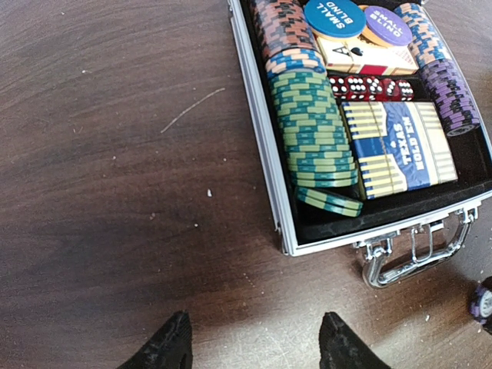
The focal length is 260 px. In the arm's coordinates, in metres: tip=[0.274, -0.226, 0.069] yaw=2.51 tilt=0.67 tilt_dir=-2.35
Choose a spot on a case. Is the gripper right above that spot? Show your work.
Case: at (308, 231)
Going straight down, the gripper lands at: (243, 300)
Gap right in the picture ~ 0.030 m
Gap up in the picture ~ 0.040 m
Picture right, in the arm's axes = (cos(yaw), sin(yaw)) = (cos(2.51), sin(2.51)) = (-0.807, 0.590)
Picture up, in the arm's axes = (-sin(yaw), cos(yaw)) = (-0.590, -0.807)
Move = gap right * picture right + gap up * picture up = 0.030 * (-0.807, 0.590) + 0.040 * (-0.590, -0.807) = (-0.048, -0.015) m
Target = tip + move = (0.274, -0.226) + (-0.048, -0.015) = (0.226, -0.241) m
Distance to move = sqrt((-0.048)**2 + (-0.015)**2) = 0.050 m
Lined up (within 0.02 m)? 0.050 >= 0.02, so no
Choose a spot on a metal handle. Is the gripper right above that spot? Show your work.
Metal handle: at (378, 254)
Going straight down, the gripper lands at: (243, 300)
Gap right in the picture ~ 0.077 m
Gap up in the picture ~ 0.027 m
Picture right, in the arm's axes = (cos(yaw), sin(yaw)) = (cos(2.51), sin(2.51)) = (-0.807, 0.590)
Picture up, in the arm's axes = (-sin(yaw), cos(yaw)) = (-0.590, -0.807)
Move = gap right * picture right + gap up * picture up = 0.077 * (-0.807, 0.590) + 0.027 * (-0.590, -0.807) = (-0.078, 0.024) m
Target = tip + move = (0.274, -0.226) + (-0.078, 0.024) = (0.196, -0.202) m
Distance to move = sqrt((-0.078)**2 + 0.024**2) = 0.082 m
Lined up (within 0.02 m)? 0.082 >= 0.02, so no
